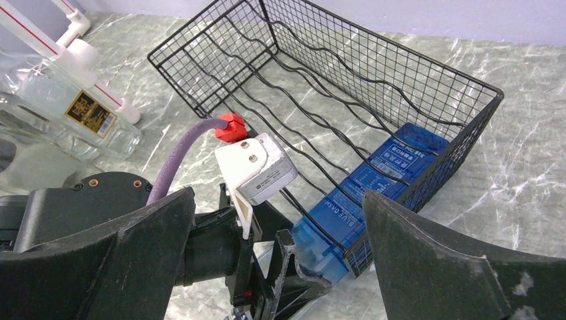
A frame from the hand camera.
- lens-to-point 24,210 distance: 19.2 cm
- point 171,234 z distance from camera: 12.0 cm
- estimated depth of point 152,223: 10.5 cm
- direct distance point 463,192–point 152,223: 37.2 cm
